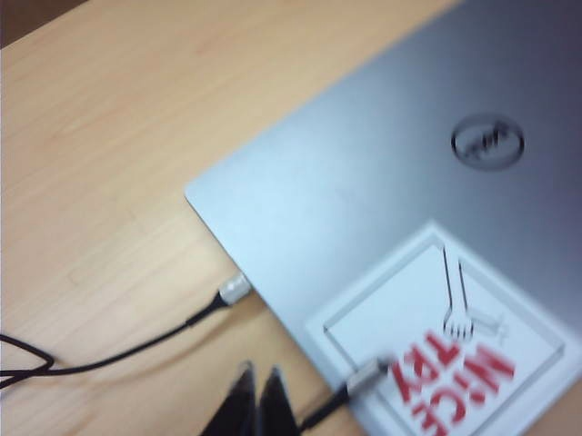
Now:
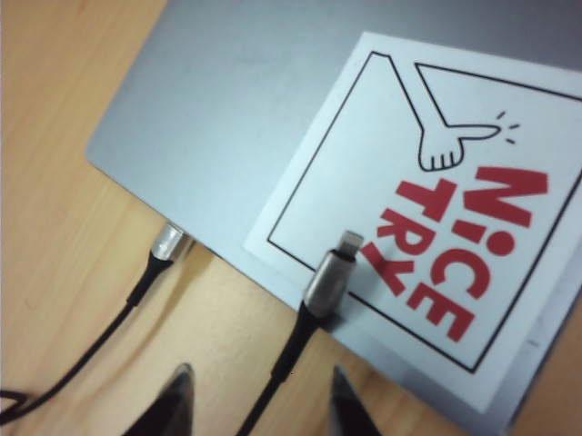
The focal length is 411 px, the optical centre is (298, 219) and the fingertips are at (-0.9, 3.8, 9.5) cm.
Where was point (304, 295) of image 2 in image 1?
[345, 382]
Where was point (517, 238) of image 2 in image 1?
[487, 398]
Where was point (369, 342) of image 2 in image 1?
[378, 426]
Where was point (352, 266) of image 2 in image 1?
[383, 375]
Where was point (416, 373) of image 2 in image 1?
out of view
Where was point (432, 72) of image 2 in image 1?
[468, 272]
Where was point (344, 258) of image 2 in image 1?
[384, 370]
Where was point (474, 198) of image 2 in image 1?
[470, 362]
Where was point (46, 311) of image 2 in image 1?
[90, 291]
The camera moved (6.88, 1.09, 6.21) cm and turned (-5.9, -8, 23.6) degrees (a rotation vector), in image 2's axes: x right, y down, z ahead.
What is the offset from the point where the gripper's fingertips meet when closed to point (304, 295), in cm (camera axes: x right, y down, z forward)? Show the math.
Same point in image 1: (345, 382)
Lens distortion: small
With the camera's turn undone = (345, 382) rotated by (5.9, 8, -23.6) degrees = (454, 297)
Shift in x = 454 − 304 = 150 px
Pixels from centre = 454 − 298 = 156 px
Depth = (focal length × move right − pixels from centre × move ahead) / shift = (411 × 6.88 − 156 × 6.21) / 150 = (2827.68 − 968.76) / 150 = 1858.92 / 150 = 12.4 cm
Right of the camera = (x − centre x) × depth / focal length = (304 − 298) × 12.4 / 411 = 0.2 cm
Down from the camera = (y − centre y) × depth / focal length = (295 − 219) × 12.4 / 411 = 2.3 cm
From the fingertips = (right, down, depth) − fingertips = (0.2, 2.3, 12.4) − (-0.9, 3.8, 9.5) = (1.1, -1.5, 2.9) cm
Would closing now pinch that exact spot? no
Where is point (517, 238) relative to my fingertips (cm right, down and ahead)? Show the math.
Same point in image 1: (487, 398)
Lens distortion: small
With the camera's turn undone = (487, 398) rotated by (5.9, 8, -23.6) degrees = (606, 258)
Shift in x = 606 − 517 = 89 px
Pixels from centre = 606 − 298 = 308 px
Depth = (focal length × move right − pixels from centre × move ahead) / shift = (411 × 6.88 − 308 × 6.21) / 89 = (2827.68 − 1912.68) / 89 = 915 / 89 = 10.3 cm
Right of the camera = (x − centre x) × depth / focal length = (517 − 298) × 10.3 / 411 = 5.5 cm
Down from the camera = (y − centre y) × depth / focal length = (238 − 219) × 10.3 / 411 = 0.5 cm
From the fingertips = (right, down, depth) − fingertips = (5.5, 0.5, 10.3) − (-0.9, 3.8, 9.5) = (6.4, -3.3, 0.8) cm
Would closing now pinch that exact spot? no
